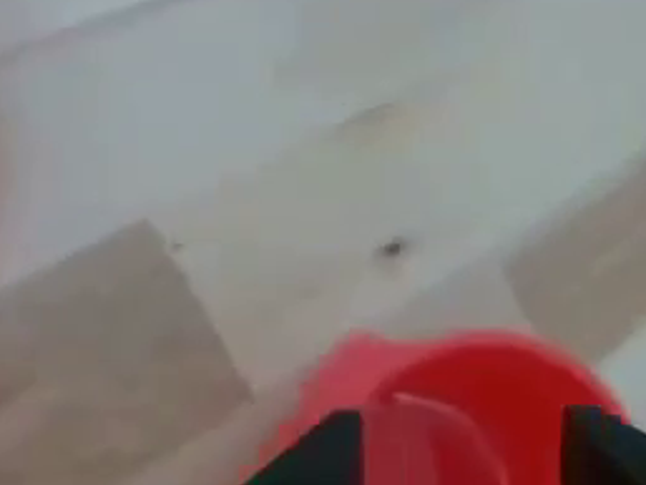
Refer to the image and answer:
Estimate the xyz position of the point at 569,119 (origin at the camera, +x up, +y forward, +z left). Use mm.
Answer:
(37, 242, -74)

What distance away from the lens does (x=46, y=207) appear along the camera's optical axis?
18.2 centimetres

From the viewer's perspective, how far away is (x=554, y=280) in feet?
0.751

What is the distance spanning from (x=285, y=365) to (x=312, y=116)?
0.063 m

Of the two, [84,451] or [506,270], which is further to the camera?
[506,270]

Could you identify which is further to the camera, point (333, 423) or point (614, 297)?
point (614, 297)

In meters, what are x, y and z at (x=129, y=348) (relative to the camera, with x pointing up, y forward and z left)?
(-0.024, 0.182, 0.042)

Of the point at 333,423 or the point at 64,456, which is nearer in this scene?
the point at 333,423

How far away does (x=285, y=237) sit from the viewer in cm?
20.1

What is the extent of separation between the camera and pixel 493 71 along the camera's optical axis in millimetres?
234

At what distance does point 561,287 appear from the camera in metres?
0.229

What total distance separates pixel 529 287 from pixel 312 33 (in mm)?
90

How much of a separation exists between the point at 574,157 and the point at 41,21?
0.486ft

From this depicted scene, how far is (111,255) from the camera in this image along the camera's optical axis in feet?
0.606

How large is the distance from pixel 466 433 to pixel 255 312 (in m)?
0.058

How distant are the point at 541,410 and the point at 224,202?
88 mm

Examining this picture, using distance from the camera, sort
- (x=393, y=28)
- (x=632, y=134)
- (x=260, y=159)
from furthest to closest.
1. (x=632, y=134)
2. (x=393, y=28)
3. (x=260, y=159)

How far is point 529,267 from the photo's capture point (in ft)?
0.742

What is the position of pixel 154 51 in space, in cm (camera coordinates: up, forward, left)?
(4.4, 19.8, 3.9)

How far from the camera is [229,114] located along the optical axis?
20.2cm

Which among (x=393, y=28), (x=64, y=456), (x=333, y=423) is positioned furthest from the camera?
(x=393, y=28)

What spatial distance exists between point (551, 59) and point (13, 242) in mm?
159

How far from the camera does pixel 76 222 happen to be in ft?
0.602
